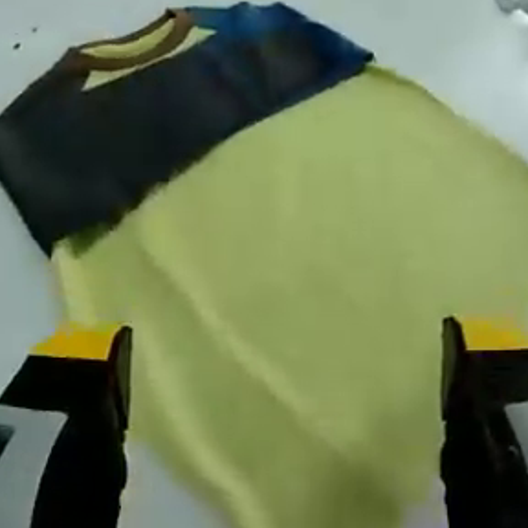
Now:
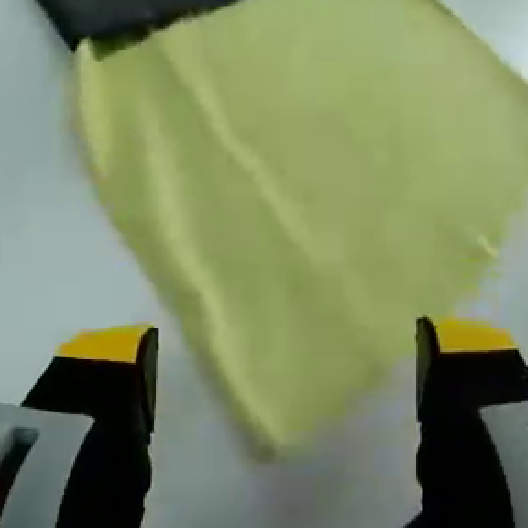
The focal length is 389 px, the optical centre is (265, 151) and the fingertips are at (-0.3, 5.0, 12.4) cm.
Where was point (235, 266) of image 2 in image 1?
[257, 464]
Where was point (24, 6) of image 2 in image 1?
out of view
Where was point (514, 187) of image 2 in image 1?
[520, 285]
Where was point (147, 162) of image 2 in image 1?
[147, 375]
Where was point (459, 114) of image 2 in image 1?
[456, 228]
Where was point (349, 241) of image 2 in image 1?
[359, 407]
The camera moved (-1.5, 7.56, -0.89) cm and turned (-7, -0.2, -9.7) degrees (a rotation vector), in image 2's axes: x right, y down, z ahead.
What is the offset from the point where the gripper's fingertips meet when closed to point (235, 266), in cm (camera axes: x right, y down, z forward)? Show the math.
In image 1: (257, 464)
Lens distortion: too large to triangulate
Depth ≈ 17.2 cm
Right of the camera = (x − centre x) × depth ÷ focal length = (235 − 265) × 17.2 ÷ 389 = -1.3 cm
Down from the camera = (y − centre y) × depth ÷ focal length = (266 − 151) × 17.2 ÷ 389 = 5.1 cm
Offset = (right, down, depth) − fingertips = (-1.3, 5.1, 17.2) − (-0.3, 5.0, 12.4) = (-1.0, 0.1, 4.8) cm
Would the fingertips close on that exact spot? no
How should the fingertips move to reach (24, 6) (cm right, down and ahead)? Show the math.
In image 1: out of view, so can't triangulate
Depth ≈ 23.9 cm
Right of the camera ≈ -18.3 cm
Down from the camera ≈ -11.0 cm
Offset = (right, down, depth) − fingertips = (-18.3, -11.0, 23.9) − (-0.3, 5.0, 12.4) = (-18.0, -16.0, 11.5) cm
Would the fingertips close on that exact spot? no
